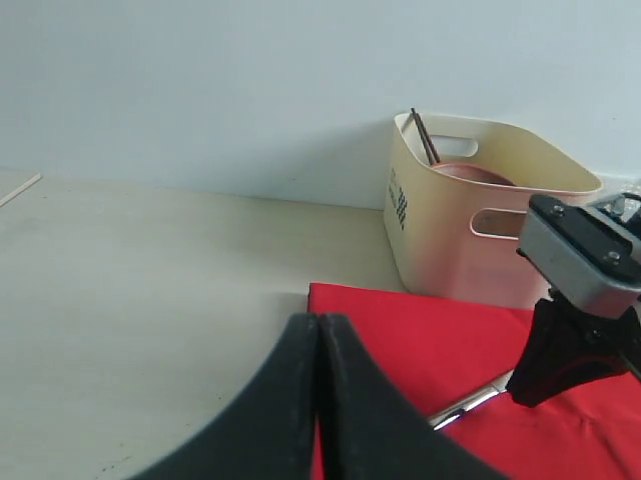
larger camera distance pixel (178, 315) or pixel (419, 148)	pixel (419, 148)
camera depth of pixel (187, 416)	34.9 cm
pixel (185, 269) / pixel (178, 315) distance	7.5 cm
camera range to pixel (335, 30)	56.2 cm
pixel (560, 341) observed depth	26.4 cm
